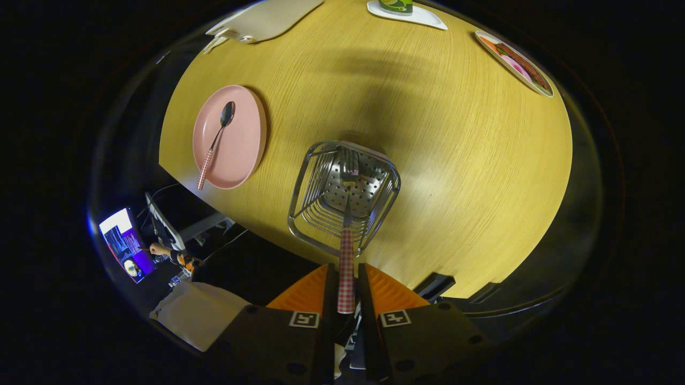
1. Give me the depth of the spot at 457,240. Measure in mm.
221 millimeters
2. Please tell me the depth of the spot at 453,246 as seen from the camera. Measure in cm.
22.5 centimeters
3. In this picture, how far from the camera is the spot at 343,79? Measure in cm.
17.7 centimeters
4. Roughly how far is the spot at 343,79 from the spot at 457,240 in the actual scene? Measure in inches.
12.1 inches
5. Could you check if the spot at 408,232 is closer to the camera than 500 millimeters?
yes
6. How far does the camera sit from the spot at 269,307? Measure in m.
0.071 meters
